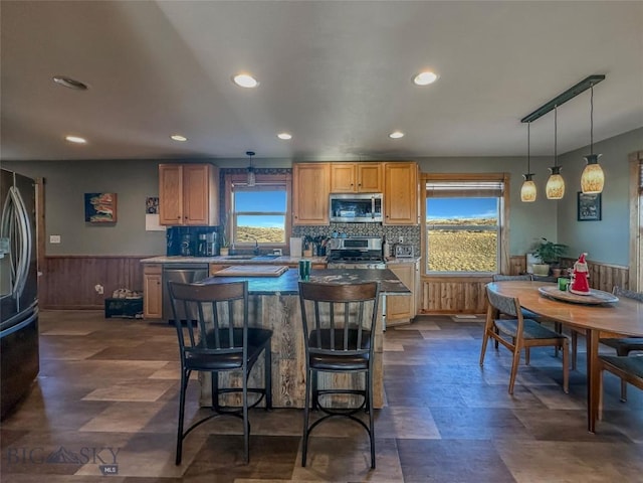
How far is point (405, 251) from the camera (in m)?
4.69
